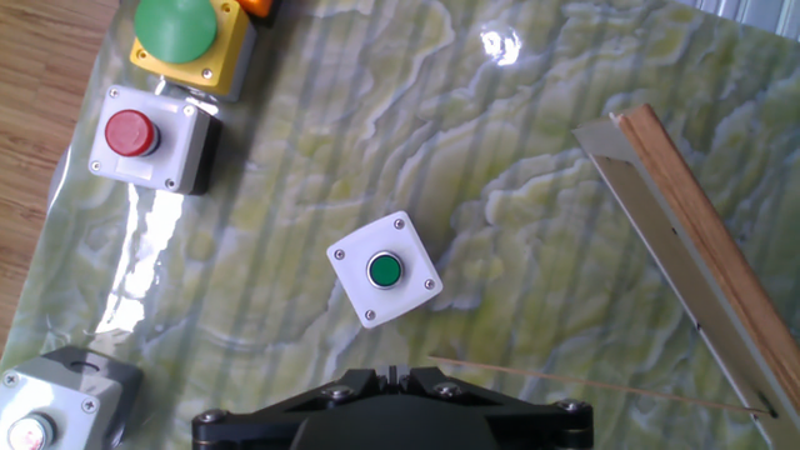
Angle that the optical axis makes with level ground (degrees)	89 degrees
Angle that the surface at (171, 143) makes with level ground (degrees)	5 degrees
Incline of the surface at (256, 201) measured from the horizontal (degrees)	0 degrees
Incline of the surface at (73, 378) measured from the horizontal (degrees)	90 degrees
